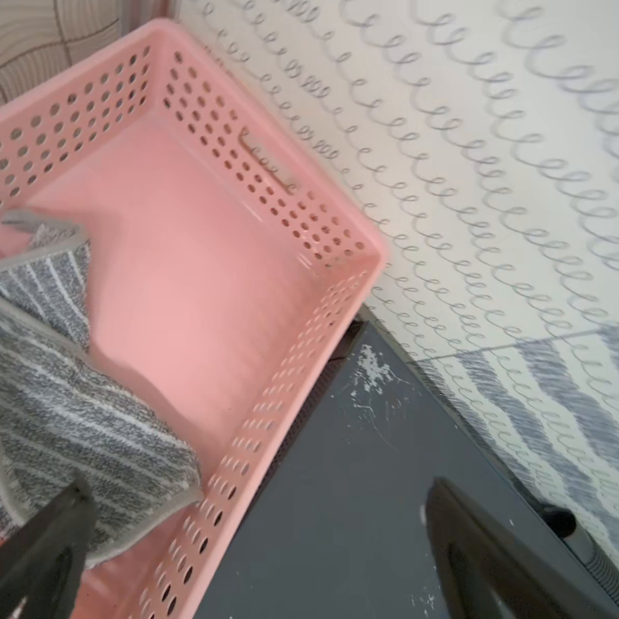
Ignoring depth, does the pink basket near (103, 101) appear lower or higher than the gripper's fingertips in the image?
higher
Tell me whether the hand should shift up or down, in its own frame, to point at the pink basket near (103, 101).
up
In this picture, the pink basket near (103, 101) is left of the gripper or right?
left
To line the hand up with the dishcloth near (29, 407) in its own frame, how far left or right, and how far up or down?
left by 14.7 centimetres, down by 6.7 centimetres
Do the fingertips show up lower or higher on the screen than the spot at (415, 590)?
higher
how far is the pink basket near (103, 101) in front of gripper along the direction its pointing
23.8 centimetres
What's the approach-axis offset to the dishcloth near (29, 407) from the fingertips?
10.5 centimetres
